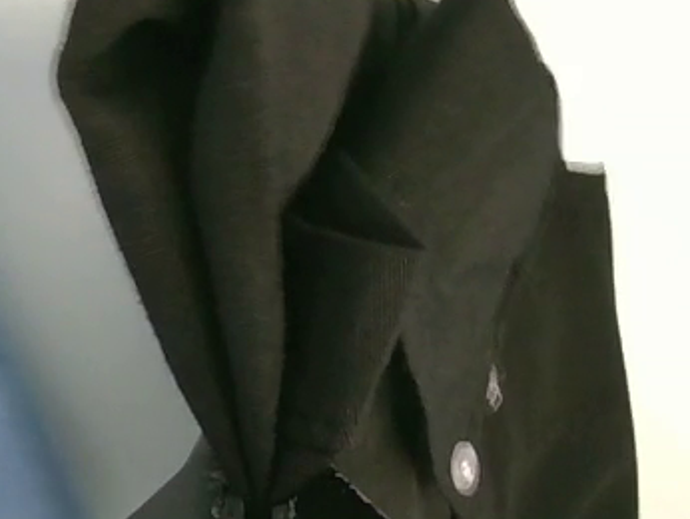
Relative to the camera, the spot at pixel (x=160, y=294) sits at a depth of 3.8 in.
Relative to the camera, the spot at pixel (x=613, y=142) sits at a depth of 13.6 in.
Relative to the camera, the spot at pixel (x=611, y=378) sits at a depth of 12.5 in.
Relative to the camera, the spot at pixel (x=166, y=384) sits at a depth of 9.5 in.
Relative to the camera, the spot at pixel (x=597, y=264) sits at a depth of 12.7 in.
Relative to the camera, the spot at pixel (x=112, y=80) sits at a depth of 4.0 in.
